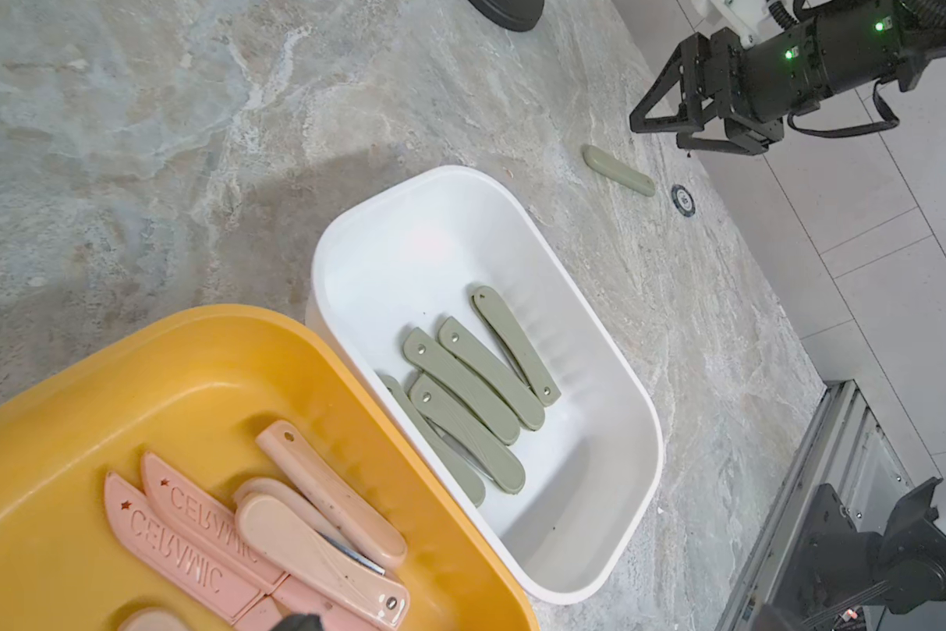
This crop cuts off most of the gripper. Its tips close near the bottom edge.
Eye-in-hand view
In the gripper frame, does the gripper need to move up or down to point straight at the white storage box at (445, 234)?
down
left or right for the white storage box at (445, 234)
left
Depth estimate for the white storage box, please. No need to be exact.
38 cm
